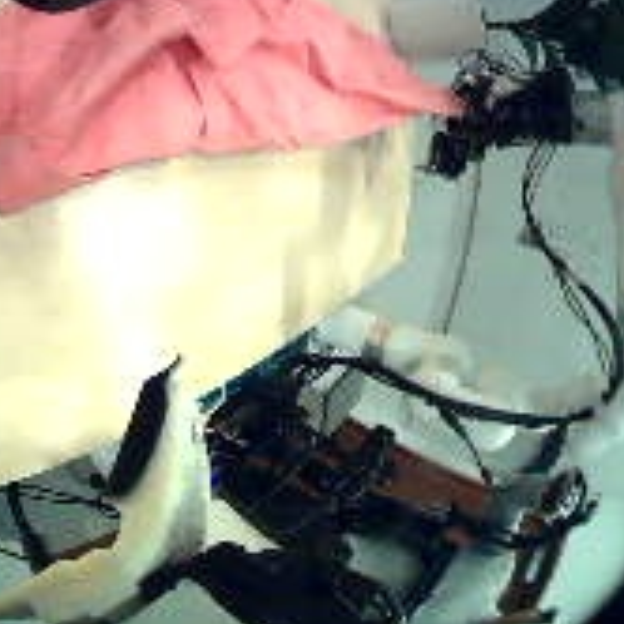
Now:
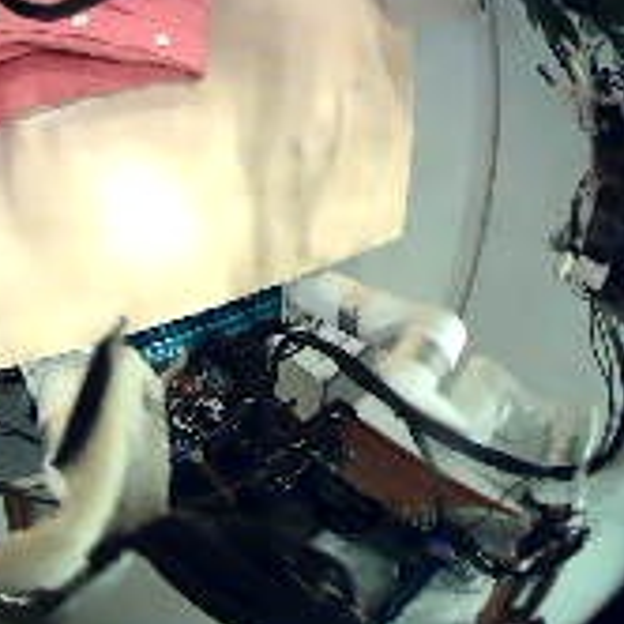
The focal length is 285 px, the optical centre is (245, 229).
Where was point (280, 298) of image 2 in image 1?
[306, 337]
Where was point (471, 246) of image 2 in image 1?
[457, 257]
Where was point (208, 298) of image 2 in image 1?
[260, 352]
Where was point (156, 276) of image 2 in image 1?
[220, 344]
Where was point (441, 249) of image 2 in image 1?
[429, 261]
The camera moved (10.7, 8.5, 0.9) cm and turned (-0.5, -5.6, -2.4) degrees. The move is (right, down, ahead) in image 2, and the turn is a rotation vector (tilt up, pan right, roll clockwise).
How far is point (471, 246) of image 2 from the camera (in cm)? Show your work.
Same point in image 1: (457, 257)
Lens distortion: too large to triangulate
Depth by eye: about 92.7 cm
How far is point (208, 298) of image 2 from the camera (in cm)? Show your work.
Same point in image 1: (260, 352)
Lens distortion: too large to triangulate
Depth by eye: about 39.5 cm
